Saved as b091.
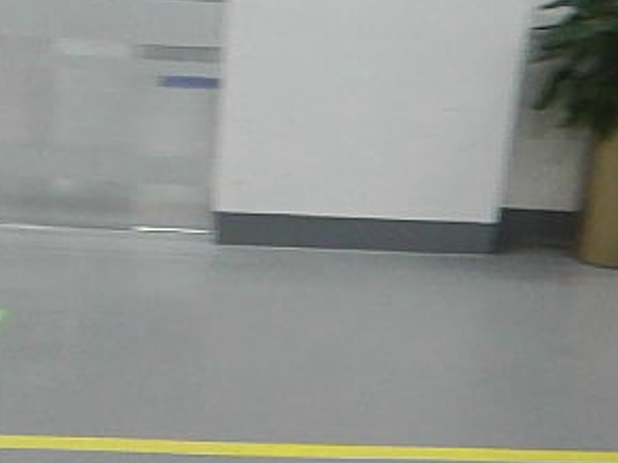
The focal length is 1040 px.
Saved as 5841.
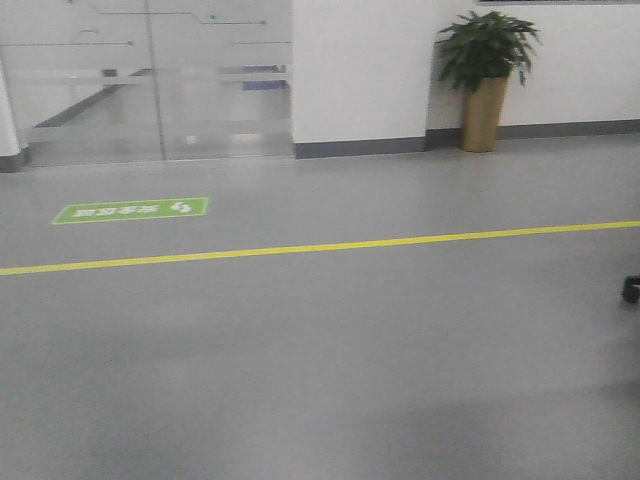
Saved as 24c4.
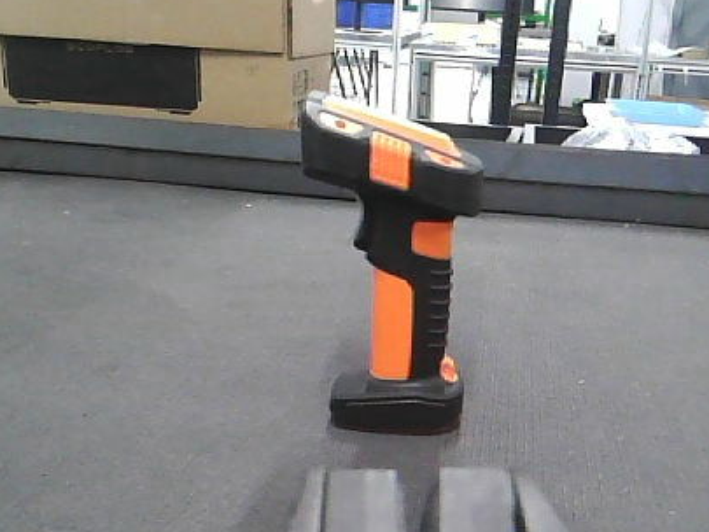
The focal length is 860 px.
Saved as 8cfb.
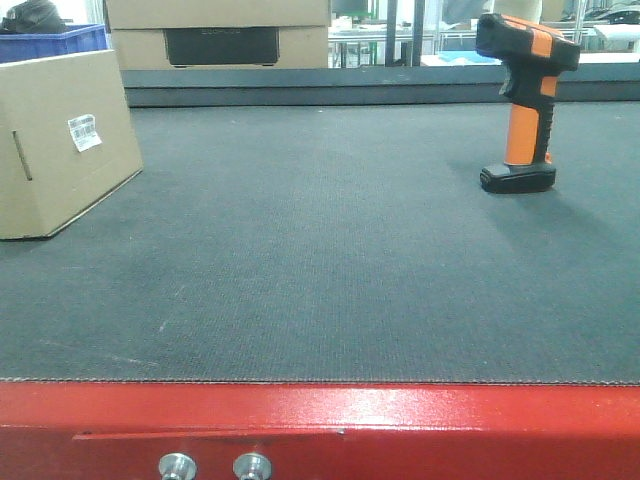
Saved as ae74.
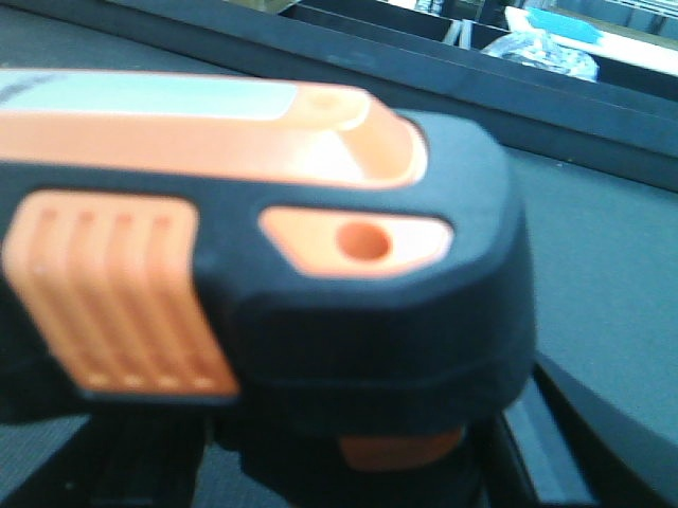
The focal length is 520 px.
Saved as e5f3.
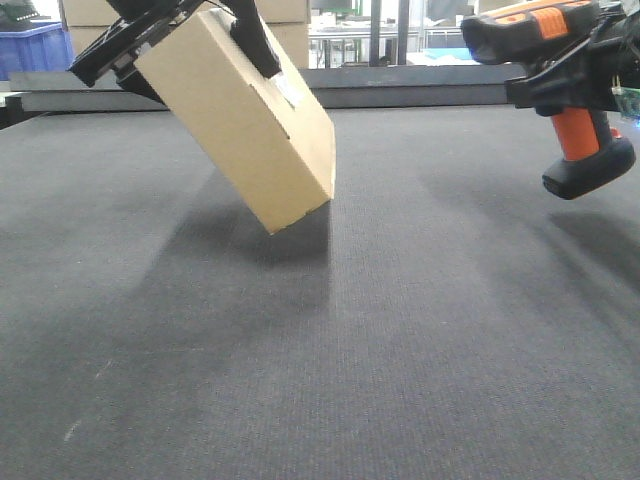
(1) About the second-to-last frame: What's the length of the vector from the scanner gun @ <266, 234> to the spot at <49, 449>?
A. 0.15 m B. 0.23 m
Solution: B.
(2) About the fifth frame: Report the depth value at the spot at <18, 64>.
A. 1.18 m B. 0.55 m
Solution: B.
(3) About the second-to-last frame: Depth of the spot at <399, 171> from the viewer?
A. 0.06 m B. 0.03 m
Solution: A.
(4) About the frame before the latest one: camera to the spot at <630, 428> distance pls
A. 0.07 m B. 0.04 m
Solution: A.
